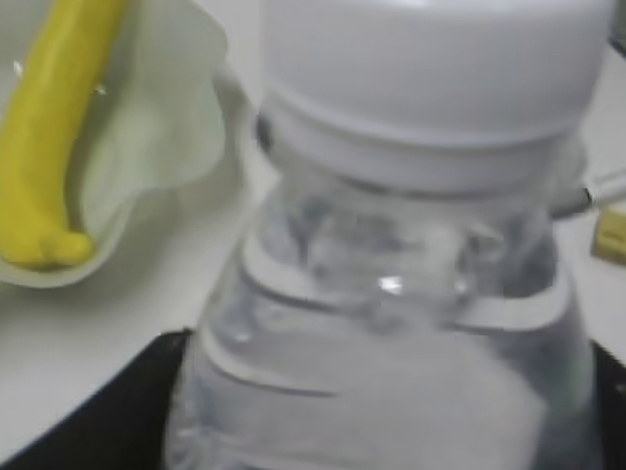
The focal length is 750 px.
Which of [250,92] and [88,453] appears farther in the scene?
[250,92]

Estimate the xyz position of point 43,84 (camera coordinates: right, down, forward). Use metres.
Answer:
(-0.125, -0.070, 0.355)

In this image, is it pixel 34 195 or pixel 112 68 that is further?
pixel 112 68

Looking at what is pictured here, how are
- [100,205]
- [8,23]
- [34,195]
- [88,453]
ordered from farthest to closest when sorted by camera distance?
[8,23], [100,205], [34,195], [88,453]

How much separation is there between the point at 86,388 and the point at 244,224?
98 millimetres

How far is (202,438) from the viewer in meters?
0.093

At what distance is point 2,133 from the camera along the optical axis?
1.144 feet

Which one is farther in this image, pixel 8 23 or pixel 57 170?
pixel 8 23

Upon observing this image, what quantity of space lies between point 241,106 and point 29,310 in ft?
0.473

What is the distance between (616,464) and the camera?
0.092m

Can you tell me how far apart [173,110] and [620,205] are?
221mm

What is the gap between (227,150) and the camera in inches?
15.07

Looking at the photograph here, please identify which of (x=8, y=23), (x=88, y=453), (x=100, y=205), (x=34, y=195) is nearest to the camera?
(x=88, y=453)

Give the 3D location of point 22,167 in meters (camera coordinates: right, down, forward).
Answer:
(-0.126, -0.030, 0.336)

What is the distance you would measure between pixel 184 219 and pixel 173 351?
0.829 ft

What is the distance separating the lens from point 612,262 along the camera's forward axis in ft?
1.105

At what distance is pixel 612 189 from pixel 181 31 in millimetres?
220

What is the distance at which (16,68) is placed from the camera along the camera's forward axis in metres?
0.410

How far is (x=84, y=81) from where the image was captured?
1.207ft

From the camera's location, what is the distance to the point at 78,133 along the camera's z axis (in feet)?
1.265

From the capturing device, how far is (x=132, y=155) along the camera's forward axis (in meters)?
0.379

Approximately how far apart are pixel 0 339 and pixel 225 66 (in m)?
0.181

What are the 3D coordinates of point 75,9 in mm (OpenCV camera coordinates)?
(-113, -108, 363)
